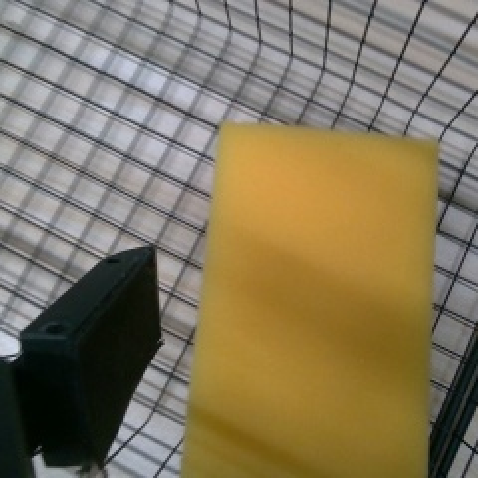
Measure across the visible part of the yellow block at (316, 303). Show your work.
True size ≈ 6.7 cm
Edges: (202, 300), (431, 307)
Apparent size = √((431 − 202)² + (307 − 300)²) = 229 px
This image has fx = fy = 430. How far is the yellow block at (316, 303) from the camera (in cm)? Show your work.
Depth = focal length × true size ÷ apparent size = 430 × 6.7 ÷ 229 = 12.6 cm
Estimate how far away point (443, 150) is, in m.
0.165
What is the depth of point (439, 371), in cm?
15.5
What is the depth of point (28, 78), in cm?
17.4
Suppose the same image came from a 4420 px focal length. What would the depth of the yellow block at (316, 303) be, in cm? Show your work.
Depth = focal length × true size ÷ apparent size = 4420 × 6.7 ÷ 229 = 129.3 cm
